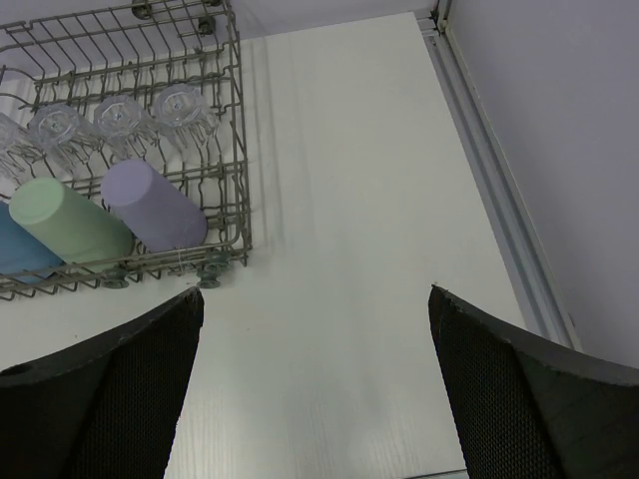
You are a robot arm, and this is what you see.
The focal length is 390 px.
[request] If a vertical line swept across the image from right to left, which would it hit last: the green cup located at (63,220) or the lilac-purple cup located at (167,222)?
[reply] The green cup
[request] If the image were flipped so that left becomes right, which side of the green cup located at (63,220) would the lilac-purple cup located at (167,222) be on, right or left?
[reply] Left
